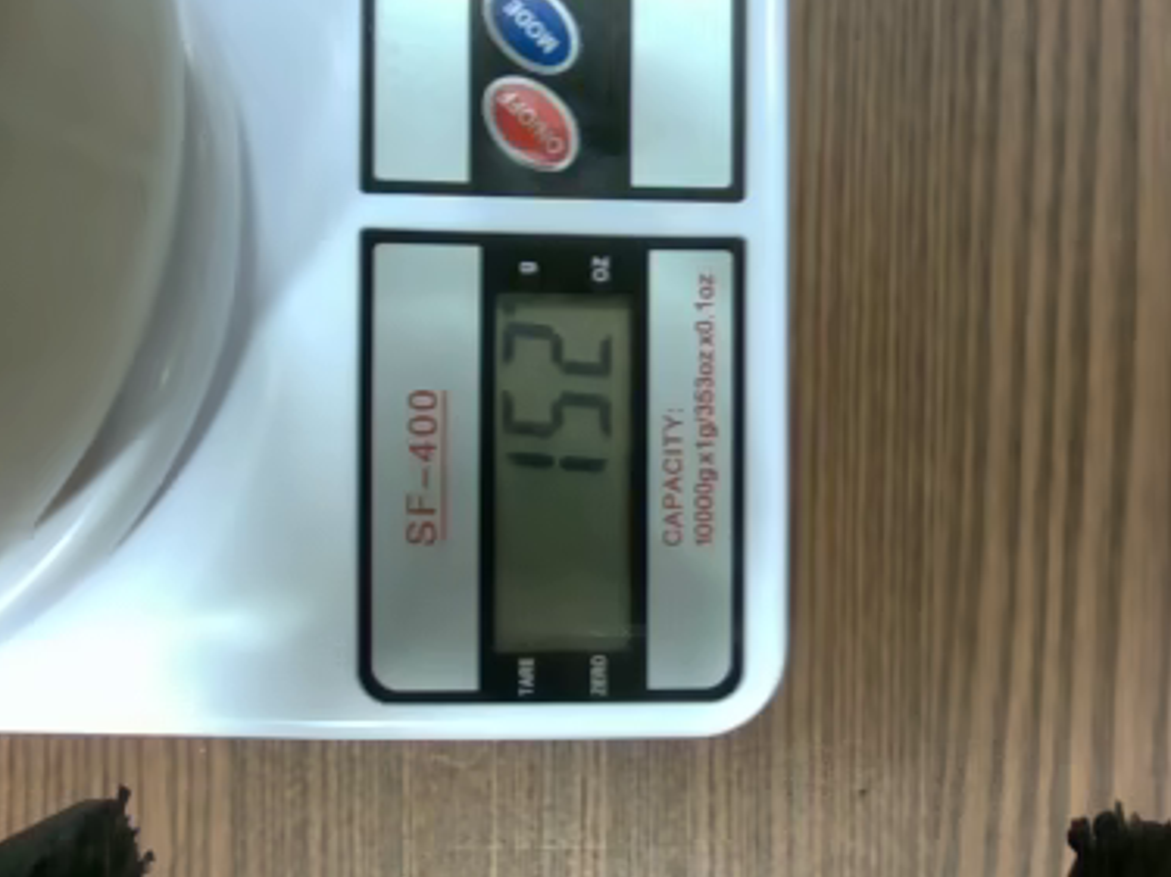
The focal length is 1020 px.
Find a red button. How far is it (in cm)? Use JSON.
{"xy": [532, 126], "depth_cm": 14.7}
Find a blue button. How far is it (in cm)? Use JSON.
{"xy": [532, 29], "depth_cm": 14.8}
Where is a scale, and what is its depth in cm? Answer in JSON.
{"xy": [457, 544], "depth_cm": 14.6}
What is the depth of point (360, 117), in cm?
14.6
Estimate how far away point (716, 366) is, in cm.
14.9
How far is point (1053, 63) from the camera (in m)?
0.164
